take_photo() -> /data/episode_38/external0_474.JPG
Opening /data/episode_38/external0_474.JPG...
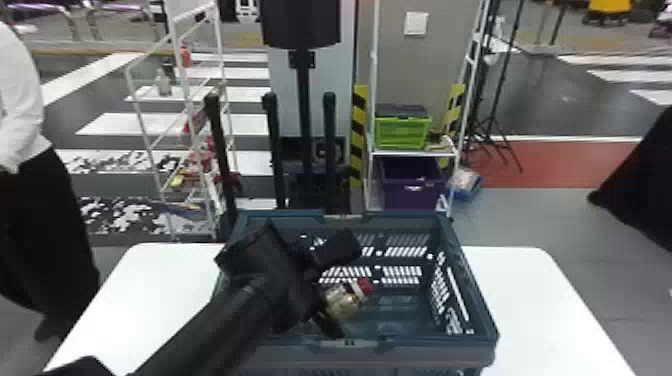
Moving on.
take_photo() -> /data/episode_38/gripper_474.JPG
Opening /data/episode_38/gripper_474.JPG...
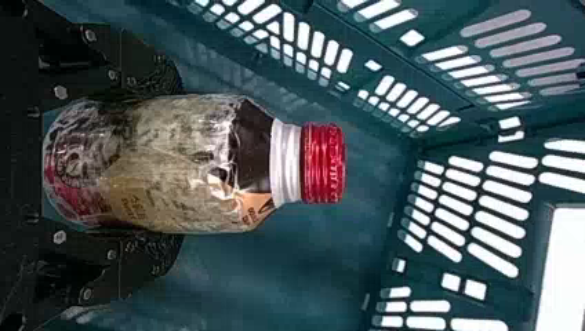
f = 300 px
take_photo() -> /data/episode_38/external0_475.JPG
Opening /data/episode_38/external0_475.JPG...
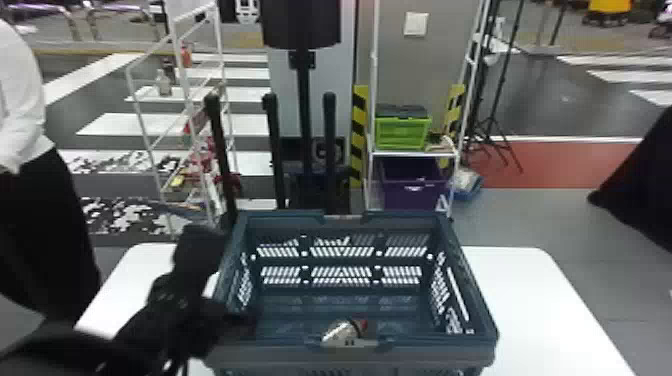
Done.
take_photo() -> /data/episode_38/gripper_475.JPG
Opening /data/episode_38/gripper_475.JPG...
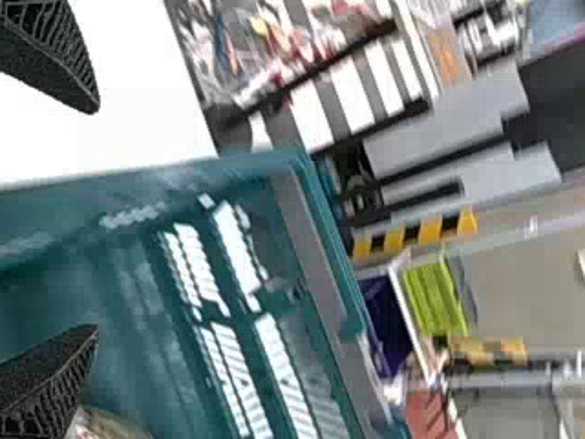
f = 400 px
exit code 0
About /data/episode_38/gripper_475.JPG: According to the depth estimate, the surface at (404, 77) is 473.6 cm from the camera.
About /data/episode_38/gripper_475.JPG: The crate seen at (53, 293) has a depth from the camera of 37.7 cm.
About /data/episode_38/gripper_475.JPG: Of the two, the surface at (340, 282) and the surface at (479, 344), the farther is the surface at (479, 344).
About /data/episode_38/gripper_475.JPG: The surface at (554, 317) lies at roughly 181.9 cm from the camera.
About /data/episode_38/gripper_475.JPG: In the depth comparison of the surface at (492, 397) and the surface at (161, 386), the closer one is the surface at (161, 386).
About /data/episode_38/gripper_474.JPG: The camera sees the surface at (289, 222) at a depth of 29.1 cm.
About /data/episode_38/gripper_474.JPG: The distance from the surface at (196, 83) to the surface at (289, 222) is 15.8 cm.
